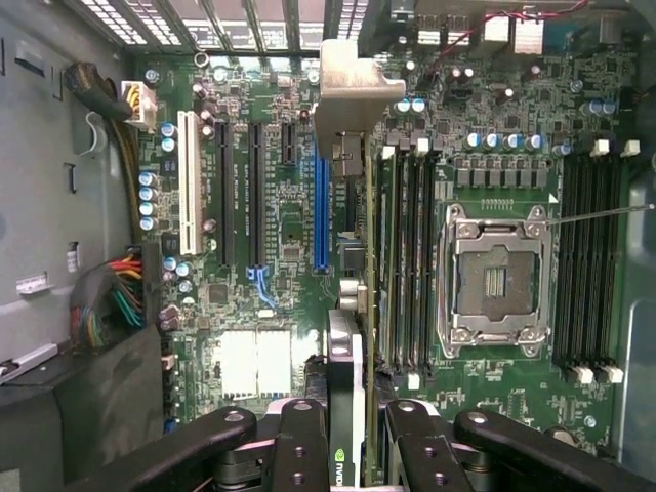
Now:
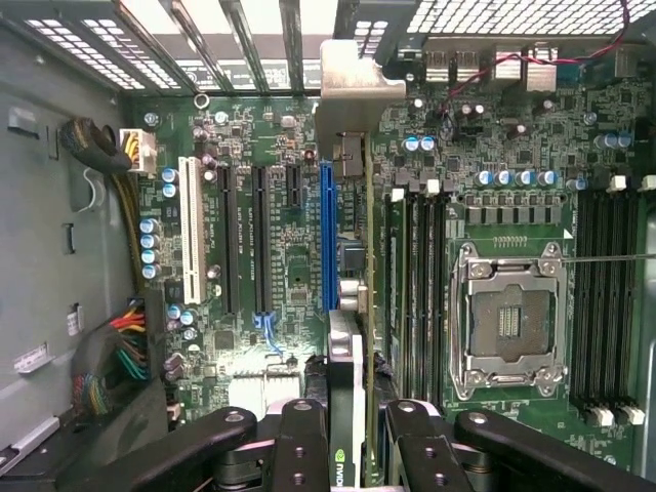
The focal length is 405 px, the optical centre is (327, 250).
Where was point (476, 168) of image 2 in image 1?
[465, 132]
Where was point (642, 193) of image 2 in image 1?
[625, 158]
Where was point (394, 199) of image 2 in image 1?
[384, 156]
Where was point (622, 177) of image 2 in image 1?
[605, 141]
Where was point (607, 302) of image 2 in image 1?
[590, 266]
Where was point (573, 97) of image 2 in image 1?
[560, 65]
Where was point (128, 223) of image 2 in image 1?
[127, 175]
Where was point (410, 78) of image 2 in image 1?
[403, 40]
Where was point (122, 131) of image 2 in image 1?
[124, 83]
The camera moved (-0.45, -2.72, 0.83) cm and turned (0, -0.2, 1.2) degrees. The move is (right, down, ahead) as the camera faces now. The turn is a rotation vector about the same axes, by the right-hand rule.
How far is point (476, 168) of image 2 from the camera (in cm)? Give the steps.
Match in image 1: (465, 132)
Lens distortion: small
With the camera's turn undone = (465, 132) rotated by (0, 0.2, -1.2) degrees = (464, 129)
Disparity in y = 129 - 168 = -39 px
Pixels from centre = 129 - 250 = -121 px
Depth = (focal length * move down - pixels from centre * move ahead) / disparity = (405 * (-2.72) - (-121) * 0.83) / (-39) = (-1101.6 - (-100.43)) / (-39) = -1001.17 / (-39) = 25.7 cm
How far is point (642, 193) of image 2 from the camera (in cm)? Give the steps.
Match in image 1: (625, 158)
Lens distortion: small
With the camera's turn undone = (625, 158) rotated by (0, 0.2, -1.2) degrees = (625, 152)
Disparity in y = 152 - 193 = -41 px
Pixels from centre = 152 - 250 = -98 px
Depth = (focal length * move down - pixels from centre * move ahead) / disparity = (405 * (-2.72) - (-98) * 0.83) / (-41) = (-1101.6 - (-81.34)) / (-41) = -1020.26 / (-41) = 24.9 cm
